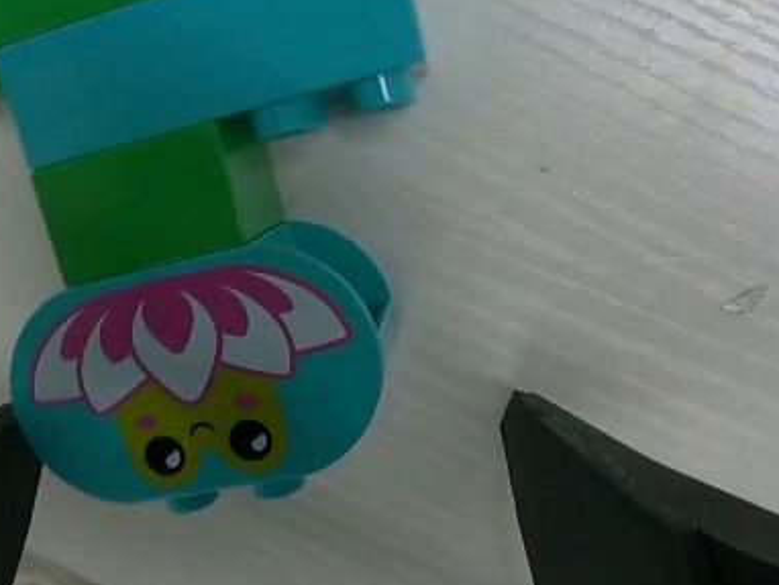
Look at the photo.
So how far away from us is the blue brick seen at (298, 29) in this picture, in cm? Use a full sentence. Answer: In this image, the depth of the blue brick seen at (298, 29) is roughly 11.3 cm.
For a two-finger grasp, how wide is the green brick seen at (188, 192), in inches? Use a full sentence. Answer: For the green brick seen at (188, 192), the width is 0.7 in.
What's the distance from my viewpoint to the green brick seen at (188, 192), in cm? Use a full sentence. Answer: In this image, the depth of the green brick seen at (188, 192) is roughly 12.2 cm.
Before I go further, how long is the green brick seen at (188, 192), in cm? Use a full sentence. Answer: Physically, the green brick seen at (188, 192) is about 4.0 cm in length.
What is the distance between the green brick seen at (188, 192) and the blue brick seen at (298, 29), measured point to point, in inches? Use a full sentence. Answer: The distance separating the green brick seen at (188, 192) and the blue brick seen at (298, 29) is roughly 1.1 in.
